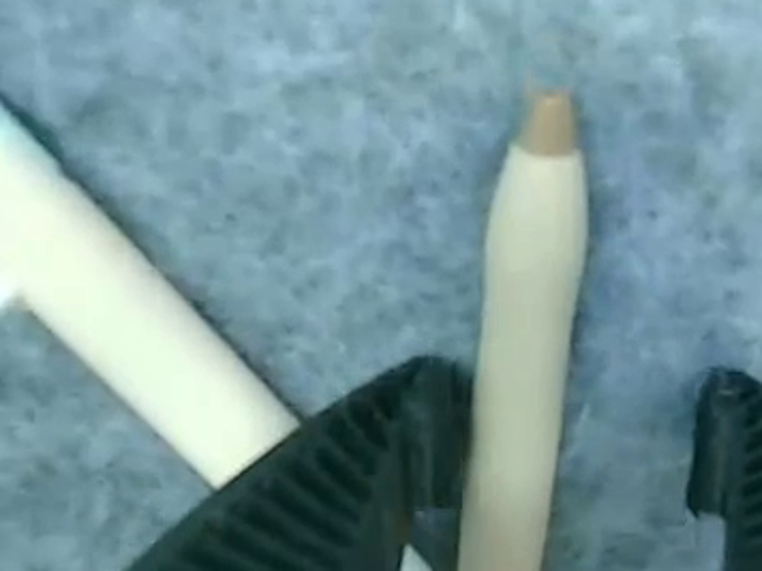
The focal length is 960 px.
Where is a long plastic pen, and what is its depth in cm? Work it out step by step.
Pixel: (536, 221)
Opposite edges: (474, 399), (561, 409)
Span in pixels = √((561 - 474)² + (409 - 399)²) = 88 px
Physical span ≈ 1.0 cm
Distance = focal length · physical span / span in pixels = 960 · 1.0 / 88 = 10.9 cm
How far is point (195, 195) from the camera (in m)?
0.107
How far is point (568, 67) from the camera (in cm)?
10.0
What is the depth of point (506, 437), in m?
0.113
